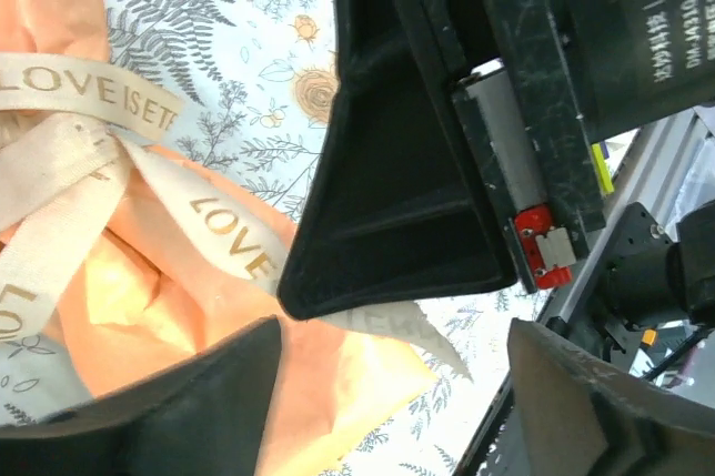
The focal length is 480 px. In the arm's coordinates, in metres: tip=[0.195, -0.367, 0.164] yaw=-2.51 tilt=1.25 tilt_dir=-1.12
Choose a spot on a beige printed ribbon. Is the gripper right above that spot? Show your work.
Beige printed ribbon: pixel (49, 183)
Spot straight below the gripper: (306, 366)
Gap right in the picture ~ -0.112 m
Gap up in the picture ~ 0.061 m
Picture right, in the arm's axes = (cos(yaw), sin(yaw)) = (cos(-2.51), sin(-2.51)) = (-0.807, -0.590)
Picture up, in the arm's axes = (-sin(yaw), cos(yaw)) = (0.590, -0.807)
Move = gap right * picture right + gap up * picture up = -0.112 * (-0.807, -0.590) + 0.061 * (0.590, -0.807) = (0.126, 0.017) m
Goal = tip + move = (0.195, -0.367) + (0.126, 0.017) = (0.321, -0.350) m
Distance to move = sqrt(0.126**2 + 0.017**2) = 0.127 m
Lined up (within 0.02 m)? 0.127 >= 0.02, so no
